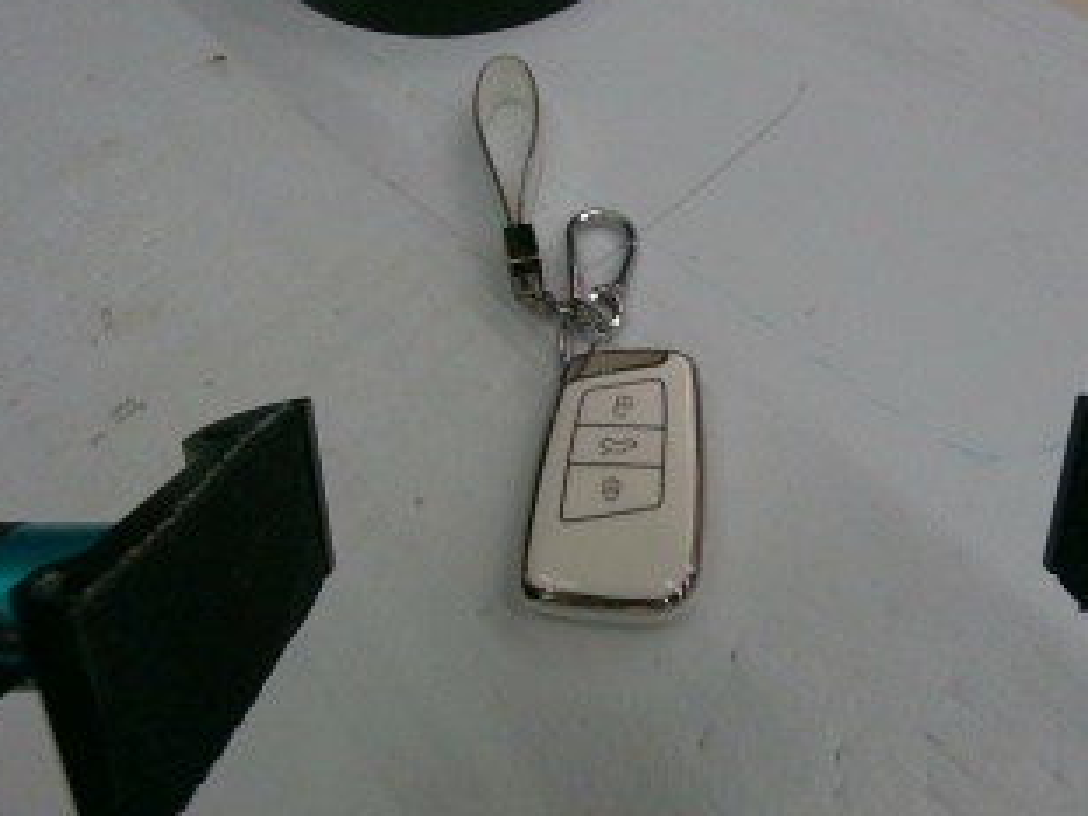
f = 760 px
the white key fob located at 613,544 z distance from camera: 162 millimeters
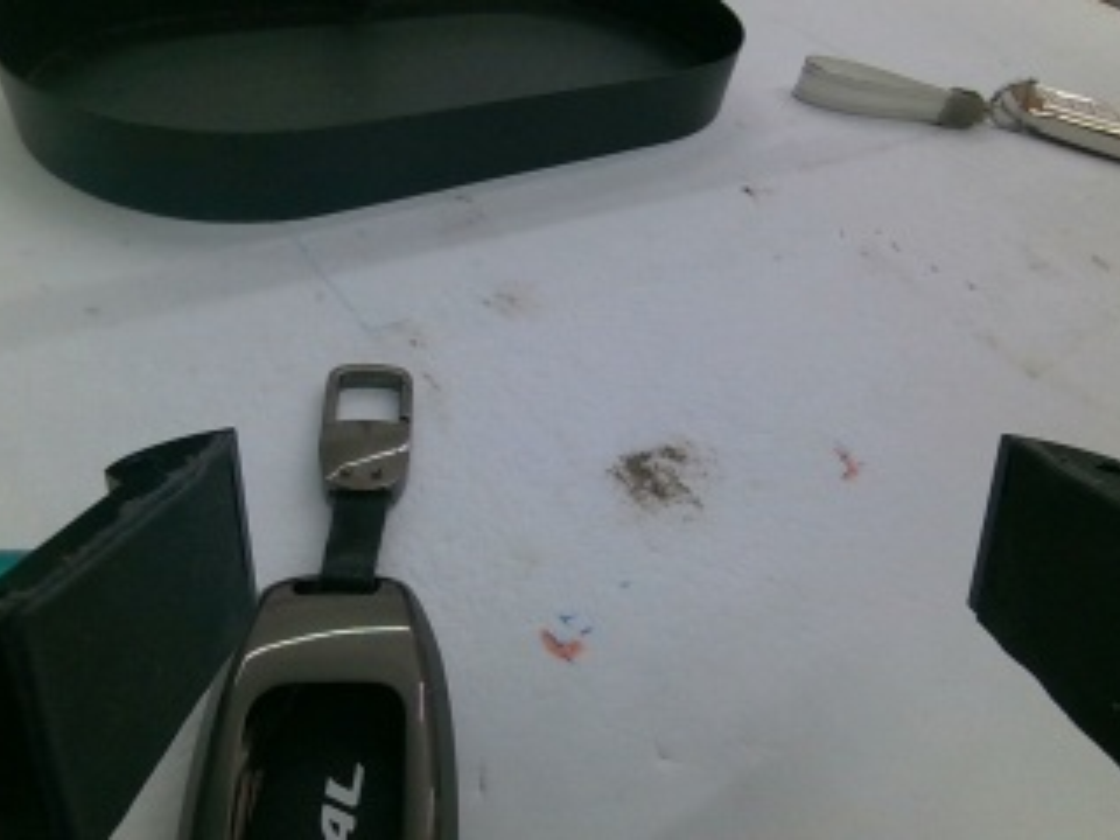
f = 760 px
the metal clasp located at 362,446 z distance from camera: 177 millimeters
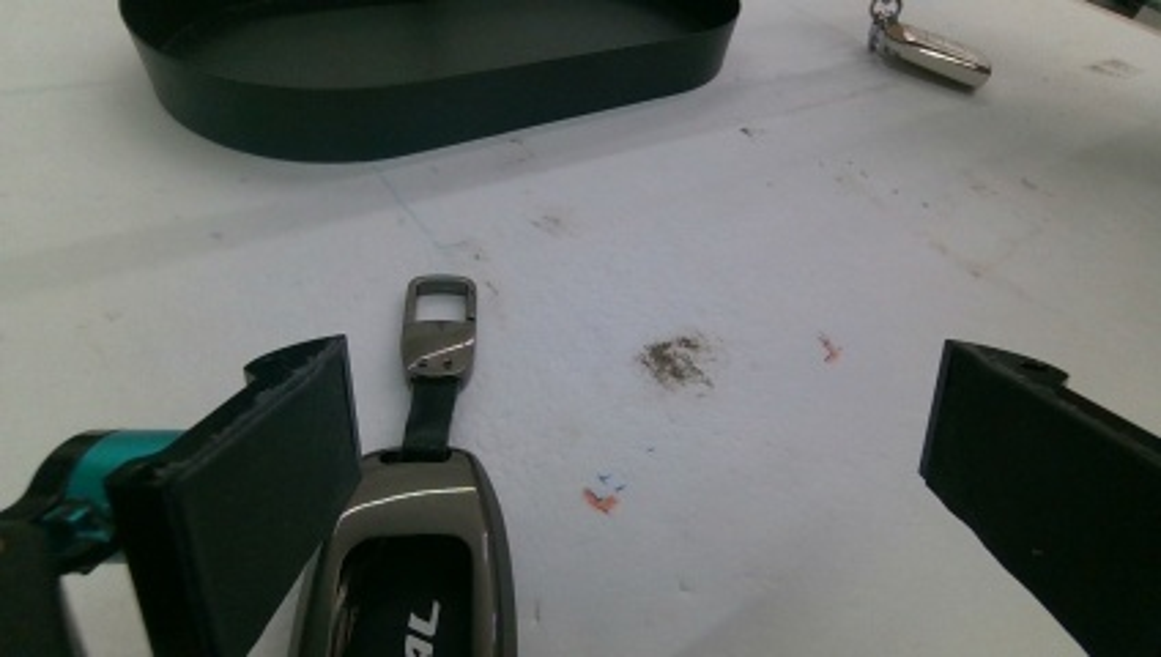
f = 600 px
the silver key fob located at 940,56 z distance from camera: 367 millimeters
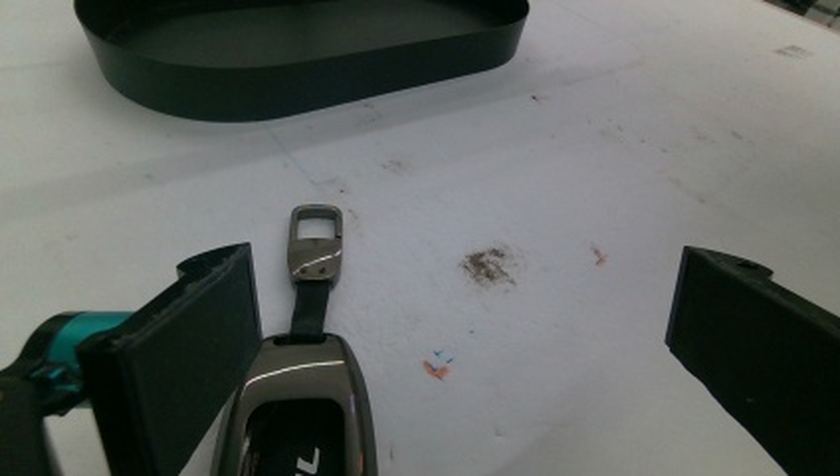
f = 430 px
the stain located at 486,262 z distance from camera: 188 millimeters
